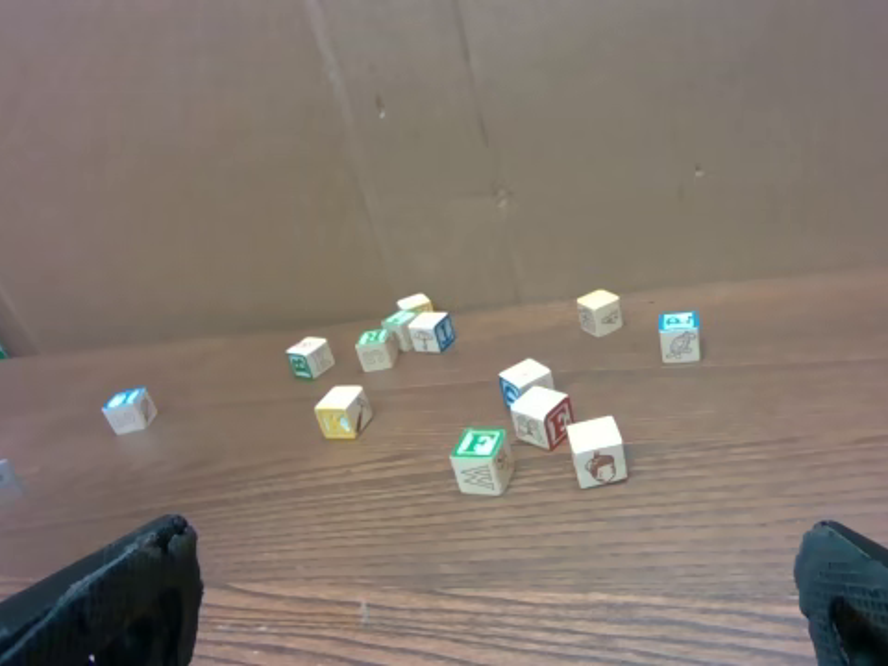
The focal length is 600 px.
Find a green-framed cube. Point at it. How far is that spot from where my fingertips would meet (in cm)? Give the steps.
Where the fingertips would meet: pixel (511, 551), depth ≈ 9.5 cm
Green-framed cube: pixel (478, 461), depth ≈ 37.8 cm
Forward = object depth − fingertip depth = 37.8 − 9.5 = 28.3 cm
Right of the fingertips ≈ -2.1 cm
Down from the fingertips ≈ 4.8 cm
Distance = √(forward² + right² + down²) = √(28.3² + (-2.1)² + 4.8²) = 28.8 cm
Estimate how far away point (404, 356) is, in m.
0.601
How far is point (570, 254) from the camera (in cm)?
62.5
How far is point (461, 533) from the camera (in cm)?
36.2
